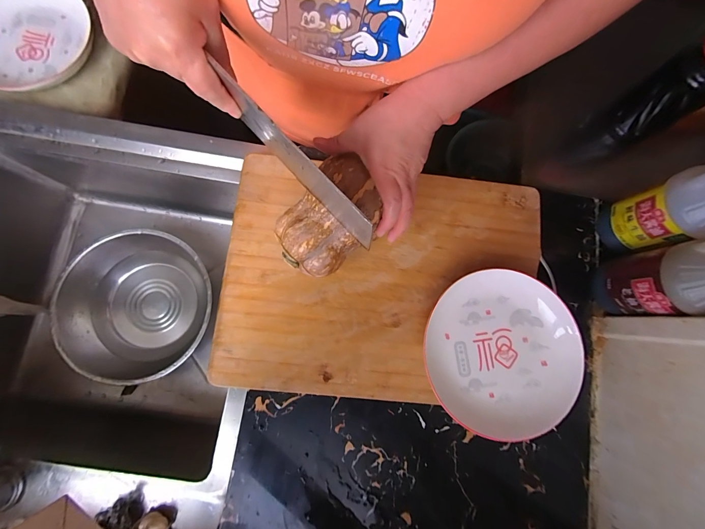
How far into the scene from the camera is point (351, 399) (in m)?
0.412

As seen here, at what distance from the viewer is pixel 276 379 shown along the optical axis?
0.389 m

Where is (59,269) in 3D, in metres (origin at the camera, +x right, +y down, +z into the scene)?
(-0.597, 0.010, 0.635)

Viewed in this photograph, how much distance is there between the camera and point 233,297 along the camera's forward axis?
40.4cm

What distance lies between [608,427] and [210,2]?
612 millimetres

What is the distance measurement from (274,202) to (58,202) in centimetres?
52.8

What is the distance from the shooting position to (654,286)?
356 mm

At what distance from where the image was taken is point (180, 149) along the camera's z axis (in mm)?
476

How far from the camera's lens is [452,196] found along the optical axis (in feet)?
1.499

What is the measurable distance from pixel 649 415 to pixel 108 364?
2.680 ft

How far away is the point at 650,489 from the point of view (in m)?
0.346

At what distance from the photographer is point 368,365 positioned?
1.319ft

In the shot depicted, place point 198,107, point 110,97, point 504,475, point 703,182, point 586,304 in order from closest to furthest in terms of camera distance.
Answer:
point 703,182, point 504,475, point 586,304, point 110,97, point 198,107

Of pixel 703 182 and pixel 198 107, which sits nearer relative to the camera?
pixel 703 182

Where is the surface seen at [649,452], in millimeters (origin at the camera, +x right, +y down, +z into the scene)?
(335, 212, 352)

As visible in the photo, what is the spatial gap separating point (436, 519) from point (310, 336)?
0.280 metres

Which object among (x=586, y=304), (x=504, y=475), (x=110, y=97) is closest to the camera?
(x=504, y=475)

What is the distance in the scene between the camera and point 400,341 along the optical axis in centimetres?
41.0

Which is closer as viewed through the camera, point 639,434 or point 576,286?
point 639,434

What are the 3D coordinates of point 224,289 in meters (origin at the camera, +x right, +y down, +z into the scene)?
(-0.165, 0.032, 0.404)

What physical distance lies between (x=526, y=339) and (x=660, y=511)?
0.683ft

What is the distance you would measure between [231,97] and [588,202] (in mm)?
517

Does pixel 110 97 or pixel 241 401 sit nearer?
pixel 241 401
